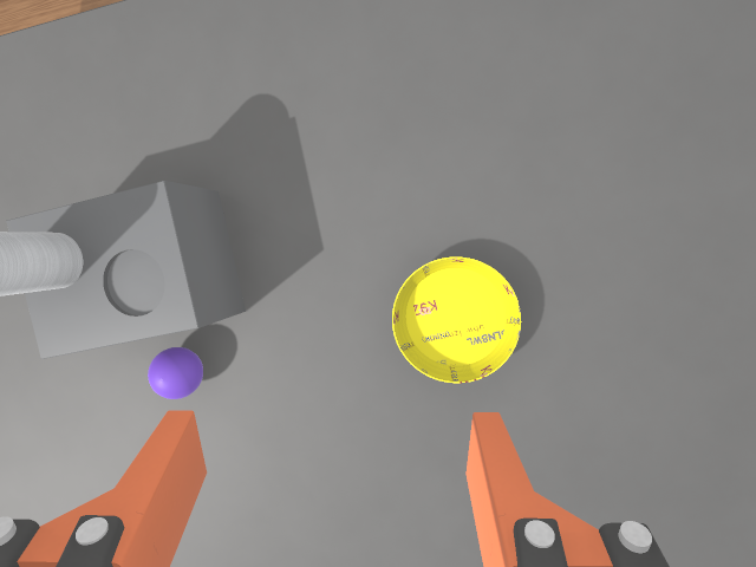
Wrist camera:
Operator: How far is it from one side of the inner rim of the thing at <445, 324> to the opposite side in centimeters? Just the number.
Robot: 9
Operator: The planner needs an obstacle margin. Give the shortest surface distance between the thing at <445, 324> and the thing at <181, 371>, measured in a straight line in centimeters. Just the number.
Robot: 15
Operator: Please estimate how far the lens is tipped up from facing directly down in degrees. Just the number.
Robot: 10
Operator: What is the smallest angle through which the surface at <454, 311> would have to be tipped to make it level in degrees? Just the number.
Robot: 0
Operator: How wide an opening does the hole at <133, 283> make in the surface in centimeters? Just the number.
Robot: 4
